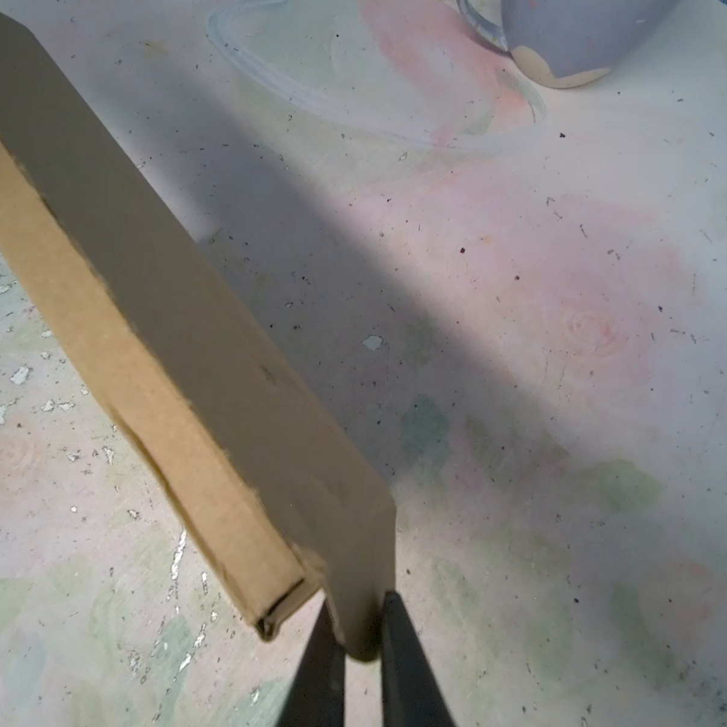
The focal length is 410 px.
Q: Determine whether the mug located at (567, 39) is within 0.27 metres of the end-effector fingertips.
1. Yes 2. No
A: 2. No
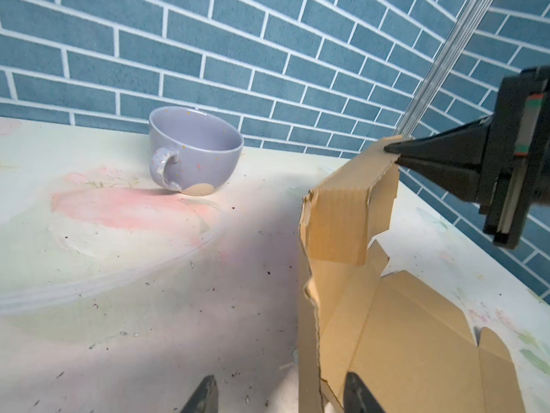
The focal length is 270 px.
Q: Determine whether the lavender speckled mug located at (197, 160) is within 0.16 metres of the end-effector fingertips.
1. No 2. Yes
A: 1. No
